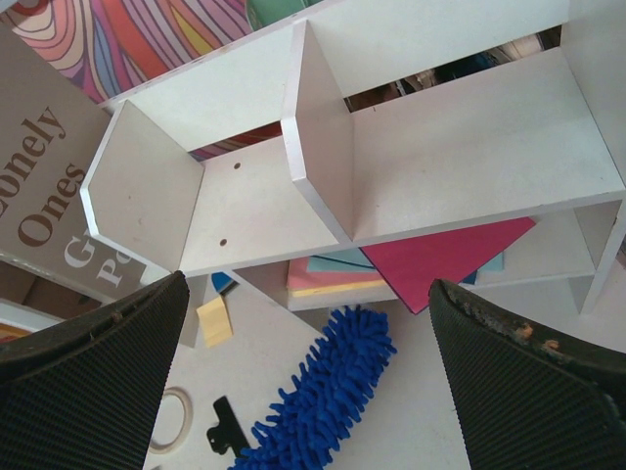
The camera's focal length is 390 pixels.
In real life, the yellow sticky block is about 0.08m long.
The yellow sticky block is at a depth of 0.65m.
